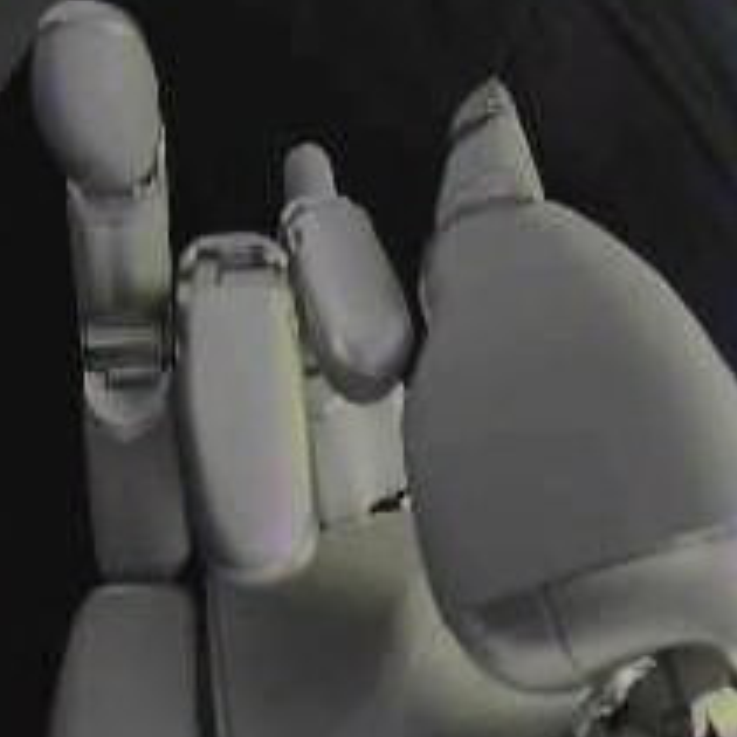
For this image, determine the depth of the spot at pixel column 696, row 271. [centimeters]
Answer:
About 82.0 centimeters
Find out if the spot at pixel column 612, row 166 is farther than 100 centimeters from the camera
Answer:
No
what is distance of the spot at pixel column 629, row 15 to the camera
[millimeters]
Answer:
About 806 millimeters
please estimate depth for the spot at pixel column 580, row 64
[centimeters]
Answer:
About 76.4 centimeters
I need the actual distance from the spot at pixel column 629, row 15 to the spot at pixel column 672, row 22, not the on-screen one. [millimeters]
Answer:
About 162 millimeters
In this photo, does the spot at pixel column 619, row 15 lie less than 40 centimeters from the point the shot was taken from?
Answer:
No
